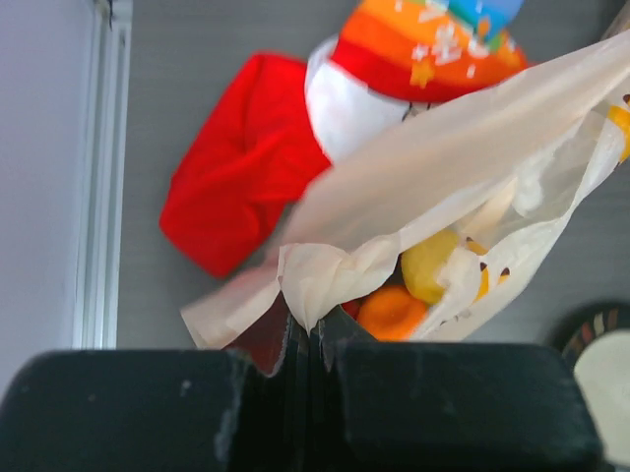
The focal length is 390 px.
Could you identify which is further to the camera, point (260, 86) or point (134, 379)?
point (260, 86)

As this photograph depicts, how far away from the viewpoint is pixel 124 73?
0.49 m

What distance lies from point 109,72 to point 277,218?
299mm

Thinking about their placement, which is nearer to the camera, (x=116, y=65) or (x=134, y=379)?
(x=134, y=379)

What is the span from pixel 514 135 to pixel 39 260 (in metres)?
0.48

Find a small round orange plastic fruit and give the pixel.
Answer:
(392, 311)

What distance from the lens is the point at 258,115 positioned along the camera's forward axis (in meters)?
0.45

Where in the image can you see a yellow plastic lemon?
[424,265]

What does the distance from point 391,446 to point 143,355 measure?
0.02m

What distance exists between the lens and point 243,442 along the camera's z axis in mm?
40

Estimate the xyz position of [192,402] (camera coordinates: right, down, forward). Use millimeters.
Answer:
(-10, 13, 31)

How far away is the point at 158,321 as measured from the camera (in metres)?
0.45

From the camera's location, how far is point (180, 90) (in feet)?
1.60

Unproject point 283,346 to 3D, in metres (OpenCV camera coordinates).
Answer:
(-0.007, 0.024, 0.084)

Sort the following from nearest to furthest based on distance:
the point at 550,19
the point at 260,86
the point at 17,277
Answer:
the point at 17,277, the point at 260,86, the point at 550,19

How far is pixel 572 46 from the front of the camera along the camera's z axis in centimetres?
53.0

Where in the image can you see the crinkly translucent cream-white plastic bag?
(464, 147)

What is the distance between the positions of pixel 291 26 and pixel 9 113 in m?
0.34

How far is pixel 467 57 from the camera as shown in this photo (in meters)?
0.42

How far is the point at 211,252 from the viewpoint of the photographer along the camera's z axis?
44.3cm
